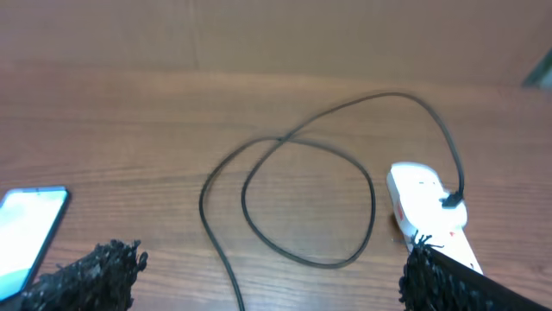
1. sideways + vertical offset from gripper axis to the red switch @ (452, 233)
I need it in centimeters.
Right by 20.5 centimeters, down by 14.5 centimeters.
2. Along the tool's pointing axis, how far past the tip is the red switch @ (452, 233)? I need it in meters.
0.183 meters.
